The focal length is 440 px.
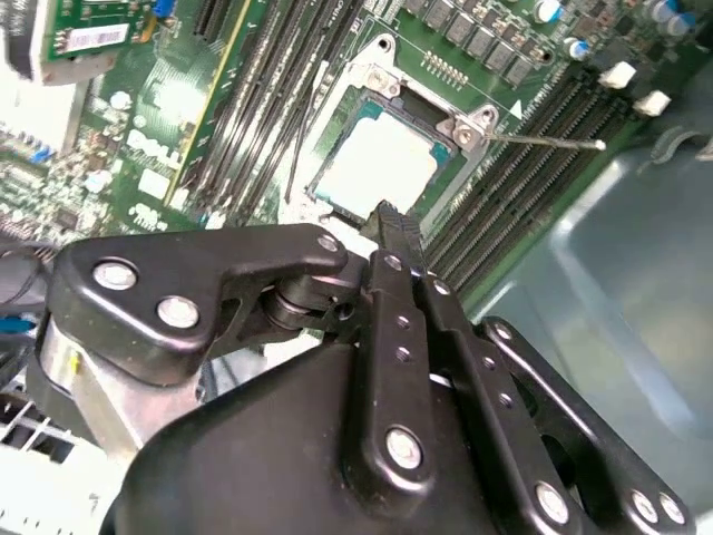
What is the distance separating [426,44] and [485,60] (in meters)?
0.026

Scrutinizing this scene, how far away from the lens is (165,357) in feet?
0.212

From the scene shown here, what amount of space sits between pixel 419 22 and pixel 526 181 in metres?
0.088

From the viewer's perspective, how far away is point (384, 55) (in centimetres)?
18.8

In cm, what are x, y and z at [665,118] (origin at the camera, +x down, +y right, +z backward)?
(-6.4, 13.5, -19.0)

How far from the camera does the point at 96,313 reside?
0.206 feet

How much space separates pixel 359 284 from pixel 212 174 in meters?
0.134

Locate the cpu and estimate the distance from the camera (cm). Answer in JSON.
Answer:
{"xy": [373, 167], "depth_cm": 20.7}

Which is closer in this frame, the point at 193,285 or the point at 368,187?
the point at 193,285

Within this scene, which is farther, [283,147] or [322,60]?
[283,147]

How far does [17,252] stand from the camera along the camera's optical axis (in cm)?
24.9

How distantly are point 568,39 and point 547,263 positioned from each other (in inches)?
3.96

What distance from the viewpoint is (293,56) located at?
0.619 feet

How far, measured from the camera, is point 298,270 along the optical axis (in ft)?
0.334

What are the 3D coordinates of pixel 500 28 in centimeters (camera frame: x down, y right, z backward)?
(-9.8, 6.0, -18.1)

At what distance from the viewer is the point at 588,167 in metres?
0.209

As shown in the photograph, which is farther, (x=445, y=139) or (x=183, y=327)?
(x=445, y=139)

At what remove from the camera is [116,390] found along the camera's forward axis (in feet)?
0.212
